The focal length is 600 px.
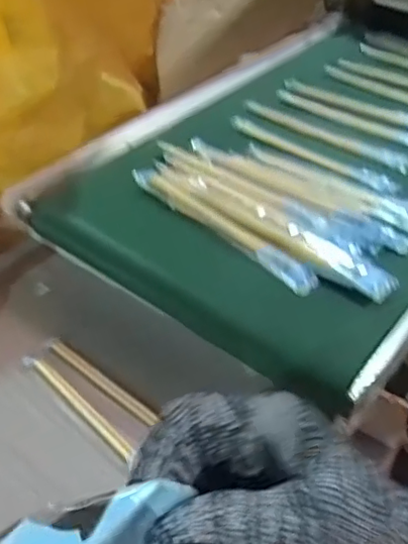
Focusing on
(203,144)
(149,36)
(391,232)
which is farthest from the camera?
(149,36)

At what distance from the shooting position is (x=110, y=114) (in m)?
0.750

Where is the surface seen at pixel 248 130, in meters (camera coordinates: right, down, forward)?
(0.056, -0.175, 0.732)

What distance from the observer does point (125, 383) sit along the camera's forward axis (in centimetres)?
59.6

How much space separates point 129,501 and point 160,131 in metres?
0.566

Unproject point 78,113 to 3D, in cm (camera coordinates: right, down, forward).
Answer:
(-14.9, -18.8, 71.0)

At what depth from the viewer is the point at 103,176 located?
652mm

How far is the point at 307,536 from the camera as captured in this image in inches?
7.88

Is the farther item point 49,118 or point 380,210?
point 49,118

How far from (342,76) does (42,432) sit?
2.026 ft

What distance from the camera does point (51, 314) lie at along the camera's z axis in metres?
0.661

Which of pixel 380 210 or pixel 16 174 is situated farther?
pixel 16 174

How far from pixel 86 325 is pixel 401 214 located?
34.9cm

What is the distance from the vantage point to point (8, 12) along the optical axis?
58.8 cm

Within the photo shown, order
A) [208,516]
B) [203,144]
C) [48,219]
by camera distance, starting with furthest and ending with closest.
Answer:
[203,144] → [48,219] → [208,516]

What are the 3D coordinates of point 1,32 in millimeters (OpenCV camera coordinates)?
(-204, -242, 606)

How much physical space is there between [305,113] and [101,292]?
357 millimetres

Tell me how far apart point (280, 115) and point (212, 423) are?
0.617 m

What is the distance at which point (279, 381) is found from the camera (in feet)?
1.655

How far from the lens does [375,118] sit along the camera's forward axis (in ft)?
2.498

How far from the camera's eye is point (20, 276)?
71.1 cm

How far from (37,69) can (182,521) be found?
0.548 m
